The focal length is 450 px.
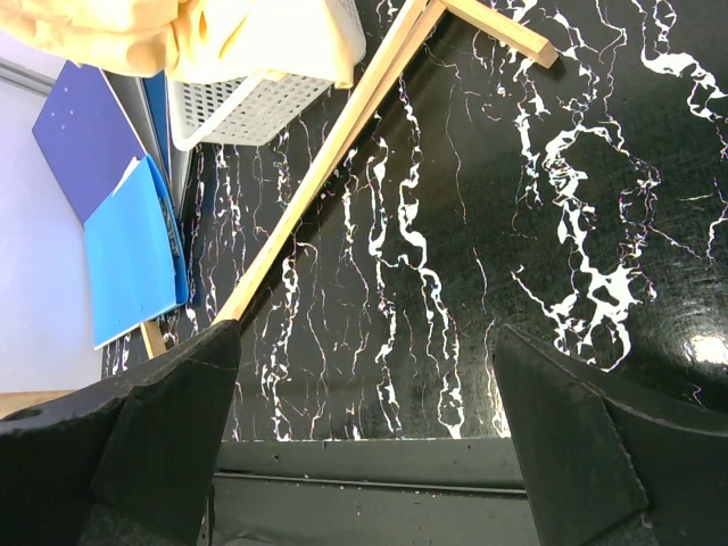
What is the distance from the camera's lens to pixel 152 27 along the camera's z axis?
0.387 meters

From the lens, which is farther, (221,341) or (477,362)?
(477,362)

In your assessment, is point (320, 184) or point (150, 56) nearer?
point (150, 56)

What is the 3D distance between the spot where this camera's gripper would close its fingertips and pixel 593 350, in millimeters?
217

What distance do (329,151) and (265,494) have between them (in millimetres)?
374

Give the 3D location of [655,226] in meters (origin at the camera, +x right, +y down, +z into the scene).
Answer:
(0.186, -0.033, 0.286)

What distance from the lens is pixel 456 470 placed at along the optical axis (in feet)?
1.155

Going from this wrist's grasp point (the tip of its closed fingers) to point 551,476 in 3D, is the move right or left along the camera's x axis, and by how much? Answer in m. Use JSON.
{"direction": "right", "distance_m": 0.044}

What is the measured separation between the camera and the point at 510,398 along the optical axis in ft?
0.437

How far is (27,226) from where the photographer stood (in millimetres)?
808

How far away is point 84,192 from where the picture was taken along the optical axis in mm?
820

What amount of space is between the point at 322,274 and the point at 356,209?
7.9 centimetres

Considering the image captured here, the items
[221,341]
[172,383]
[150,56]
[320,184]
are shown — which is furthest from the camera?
[320,184]

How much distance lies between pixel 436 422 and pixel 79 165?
0.785 m

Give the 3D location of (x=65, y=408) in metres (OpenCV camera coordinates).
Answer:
(-0.054, 0.023, 0.079)

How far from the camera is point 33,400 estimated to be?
1.646 feet

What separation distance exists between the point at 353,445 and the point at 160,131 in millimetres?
564

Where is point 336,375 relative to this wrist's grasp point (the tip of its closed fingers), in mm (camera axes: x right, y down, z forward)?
(-31, 79, 297)

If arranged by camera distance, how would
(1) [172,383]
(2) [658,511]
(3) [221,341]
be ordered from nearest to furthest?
(2) [658,511]
(1) [172,383]
(3) [221,341]

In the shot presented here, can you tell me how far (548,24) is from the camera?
1.156 ft

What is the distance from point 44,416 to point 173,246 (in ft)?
2.086

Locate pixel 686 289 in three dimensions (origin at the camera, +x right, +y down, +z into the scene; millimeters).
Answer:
(195, 7, 271)

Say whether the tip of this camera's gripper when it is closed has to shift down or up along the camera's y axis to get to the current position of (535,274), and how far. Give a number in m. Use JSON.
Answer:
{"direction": "up", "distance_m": 0.022}

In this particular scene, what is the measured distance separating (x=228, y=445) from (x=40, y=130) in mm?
705

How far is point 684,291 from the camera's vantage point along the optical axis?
27.1cm

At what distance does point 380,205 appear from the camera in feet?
1.445

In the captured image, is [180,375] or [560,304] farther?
[560,304]
